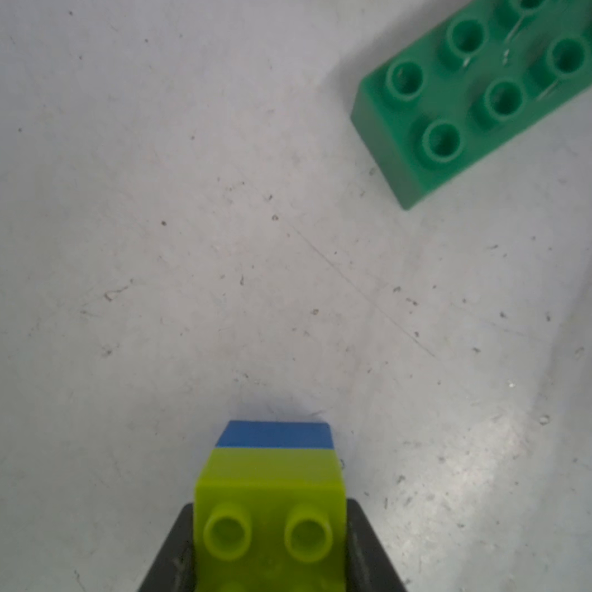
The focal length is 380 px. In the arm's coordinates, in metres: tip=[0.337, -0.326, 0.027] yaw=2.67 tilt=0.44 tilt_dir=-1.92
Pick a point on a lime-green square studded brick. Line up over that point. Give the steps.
Lime-green square studded brick: pixel (269, 501)
Spot straight below the gripper: (268, 517)
Offset right in the picture: about 0.002 m
Offset up in the picture: about 0.017 m
Picture right, in the arm's axes = (cos(yaw), sin(yaw)) = (cos(2.67), sin(2.67)) = (-0.891, 0.454)
Picture up, in the arm's axes = (-sin(yaw), cos(yaw)) = (-0.454, -0.891)
Move = offset right * picture right + offset up * picture up = 0.002 * (-0.891, 0.454) + 0.017 * (-0.454, -0.891) = (-0.010, -0.014) m
New position = tip + move = (0.337, -0.326) + (-0.010, -0.014) = (0.327, -0.340) m
Distance to move = sqrt((-0.010)^2 + (-0.014)^2) = 0.017 m
Lined up before moving (within 0.02 m)? 0.017 < 0.02, so yes
